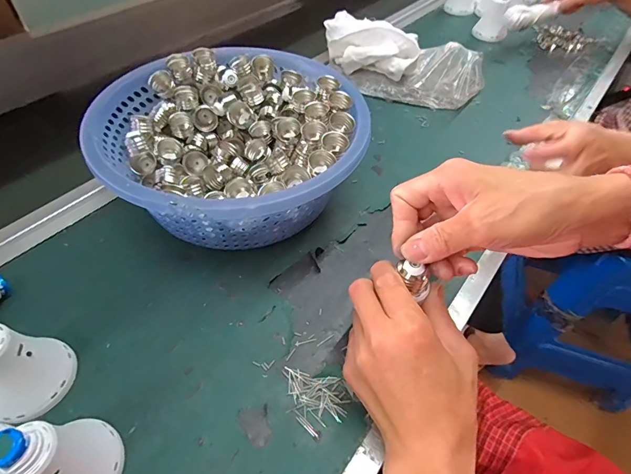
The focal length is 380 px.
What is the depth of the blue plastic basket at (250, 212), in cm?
42.1
